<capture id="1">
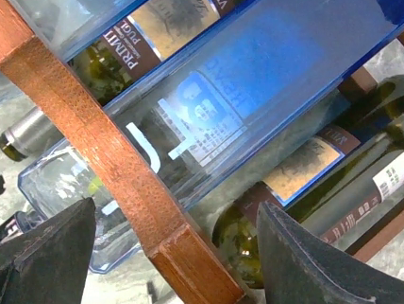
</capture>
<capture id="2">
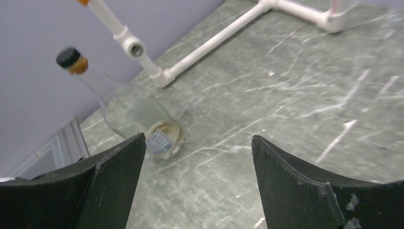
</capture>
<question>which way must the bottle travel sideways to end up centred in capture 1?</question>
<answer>Left.</answer>
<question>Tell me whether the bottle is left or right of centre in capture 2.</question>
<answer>Left.</answer>
